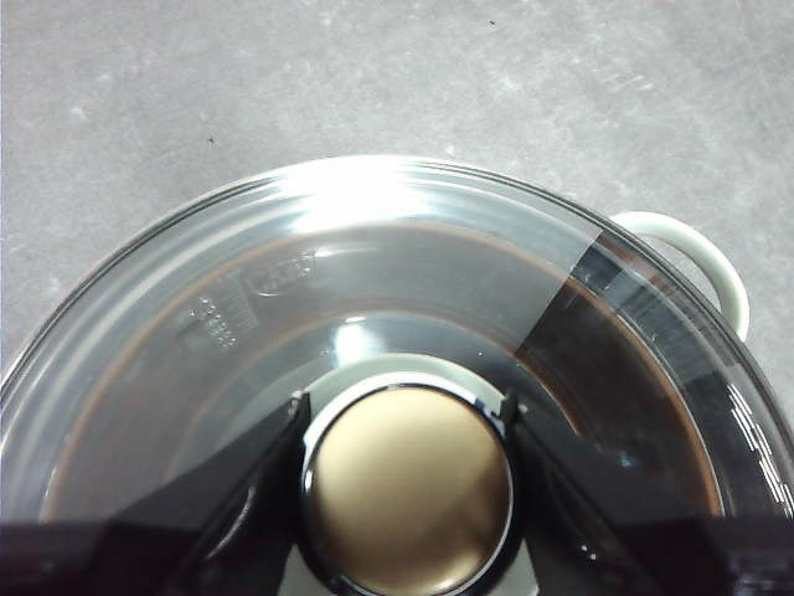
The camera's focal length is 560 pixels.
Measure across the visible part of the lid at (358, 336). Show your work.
Actual size ≈ 22.4 cm
Edge pixels: (35, 339), (732, 334)
Apparent size = sqrt((732 - 35)^2 + (339 - 334)^2) = 697 px
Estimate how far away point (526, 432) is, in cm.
10.8
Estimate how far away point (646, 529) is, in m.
0.070
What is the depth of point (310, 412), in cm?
12.4
